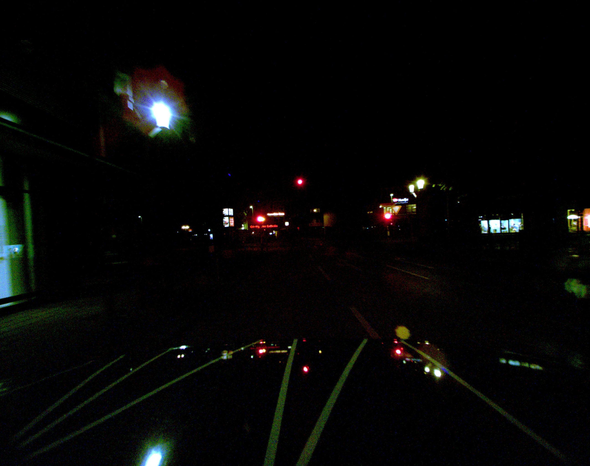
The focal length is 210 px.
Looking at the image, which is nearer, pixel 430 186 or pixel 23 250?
pixel 23 250

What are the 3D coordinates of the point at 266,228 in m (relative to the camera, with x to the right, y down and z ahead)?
(-7.56, -1.85, 53.44)

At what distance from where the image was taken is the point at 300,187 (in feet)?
60.9

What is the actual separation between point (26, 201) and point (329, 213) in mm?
57123

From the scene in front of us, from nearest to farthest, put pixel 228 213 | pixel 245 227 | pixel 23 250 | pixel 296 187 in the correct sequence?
pixel 23 250
pixel 296 187
pixel 228 213
pixel 245 227

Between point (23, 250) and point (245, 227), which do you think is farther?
point (245, 227)

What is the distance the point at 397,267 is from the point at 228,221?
2153cm

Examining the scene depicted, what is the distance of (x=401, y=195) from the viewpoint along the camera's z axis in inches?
1601

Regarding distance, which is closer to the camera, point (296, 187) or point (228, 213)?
point (296, 187)

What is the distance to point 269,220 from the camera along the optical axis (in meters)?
53.9

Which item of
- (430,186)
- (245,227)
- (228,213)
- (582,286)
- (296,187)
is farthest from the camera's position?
(245,227)

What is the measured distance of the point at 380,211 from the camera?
41.8m

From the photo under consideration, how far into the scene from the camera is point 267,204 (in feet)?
176

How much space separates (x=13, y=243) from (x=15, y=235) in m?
0.23

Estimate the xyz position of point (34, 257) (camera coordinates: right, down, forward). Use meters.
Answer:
(-6.23, 0.52, 4.94)

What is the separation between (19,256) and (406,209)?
45.6 meters

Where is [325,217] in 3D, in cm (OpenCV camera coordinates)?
(862, -542, 6160)

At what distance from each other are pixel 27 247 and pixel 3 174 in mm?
1686

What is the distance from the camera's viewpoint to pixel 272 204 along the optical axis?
5410cm

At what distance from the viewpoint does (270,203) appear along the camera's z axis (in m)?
53.9

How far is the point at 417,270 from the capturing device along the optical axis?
8494 millimetres

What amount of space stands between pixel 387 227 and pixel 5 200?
170 feet

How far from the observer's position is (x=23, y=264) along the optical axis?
477cm
